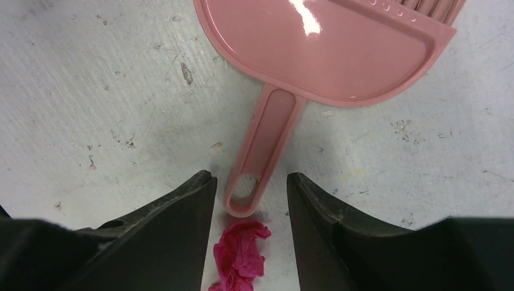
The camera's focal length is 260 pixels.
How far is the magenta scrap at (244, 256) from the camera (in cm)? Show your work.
Physical size ≈ 3.2 cm
Endpoints: (213, 253), (265, 259)
Size in the image = √((265 − 213)² + (259 − 253)²) = 52 px
Distance from the camera = focal length × physical size / size in the image = 260 × 3.2 / 52 = 16.0 cm
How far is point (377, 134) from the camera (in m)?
0.144
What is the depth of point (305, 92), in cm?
13.5
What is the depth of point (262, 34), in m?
0.128
